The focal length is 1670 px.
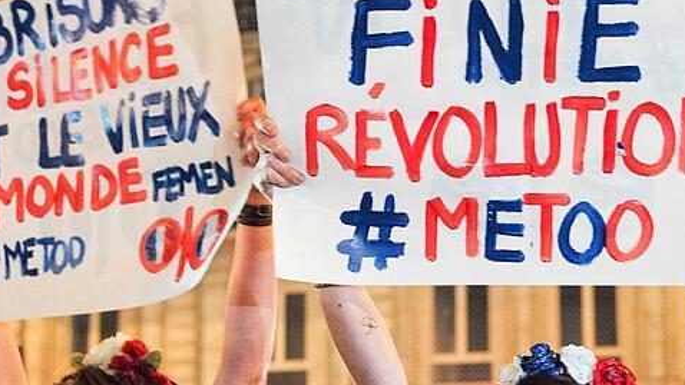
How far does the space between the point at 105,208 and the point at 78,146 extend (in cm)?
23

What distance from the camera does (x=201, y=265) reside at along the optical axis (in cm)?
393

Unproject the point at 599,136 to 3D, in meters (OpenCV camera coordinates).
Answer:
(0.55, -0.12, 3.58)

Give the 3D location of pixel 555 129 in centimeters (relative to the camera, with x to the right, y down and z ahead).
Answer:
(46, -14, 362)

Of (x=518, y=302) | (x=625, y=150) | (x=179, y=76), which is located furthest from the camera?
(x=518, y=302)

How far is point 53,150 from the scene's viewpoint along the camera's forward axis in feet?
14.8

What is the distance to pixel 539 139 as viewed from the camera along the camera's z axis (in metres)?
3.62

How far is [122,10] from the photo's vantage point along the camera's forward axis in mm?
4373

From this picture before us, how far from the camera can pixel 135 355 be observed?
13.4ft

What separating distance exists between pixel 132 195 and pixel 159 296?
0.36 meters

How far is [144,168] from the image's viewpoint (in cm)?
424

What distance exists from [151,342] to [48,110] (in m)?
19.4

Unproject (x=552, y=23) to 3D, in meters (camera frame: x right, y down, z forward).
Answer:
(0.46, -0.37, 3.66)

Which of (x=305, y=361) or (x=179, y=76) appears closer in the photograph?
(x=179, y=76)

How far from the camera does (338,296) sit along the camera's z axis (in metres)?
3.59

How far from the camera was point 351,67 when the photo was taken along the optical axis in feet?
12.2

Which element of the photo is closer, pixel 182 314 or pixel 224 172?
pixel 224 172

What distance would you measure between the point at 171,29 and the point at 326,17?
65cm

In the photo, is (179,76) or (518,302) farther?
(518,302)

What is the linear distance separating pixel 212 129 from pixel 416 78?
616mm

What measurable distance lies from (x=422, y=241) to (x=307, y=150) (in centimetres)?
33

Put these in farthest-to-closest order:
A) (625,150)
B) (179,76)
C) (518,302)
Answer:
(518,302) > (179,76) > (625,150)

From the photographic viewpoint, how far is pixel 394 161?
12.1 ft
